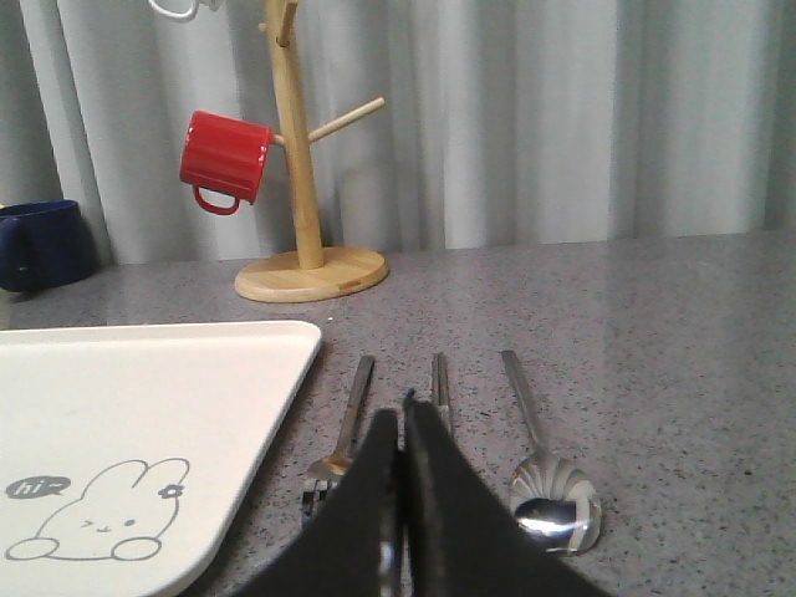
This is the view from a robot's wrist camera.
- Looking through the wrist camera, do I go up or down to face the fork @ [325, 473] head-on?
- Down
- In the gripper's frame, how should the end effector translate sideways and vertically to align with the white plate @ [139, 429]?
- Left 14.9 centimetres; down 12.9 centimetres
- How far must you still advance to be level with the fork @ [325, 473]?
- Approximately 12.9 centimetres
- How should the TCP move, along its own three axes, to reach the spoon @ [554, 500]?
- Right 6.2 centimetres; down 10.0 centimetres; forward 10.7 centimetres
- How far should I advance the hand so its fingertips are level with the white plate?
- Approximately 19.9 centimetres
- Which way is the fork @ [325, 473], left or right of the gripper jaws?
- Left
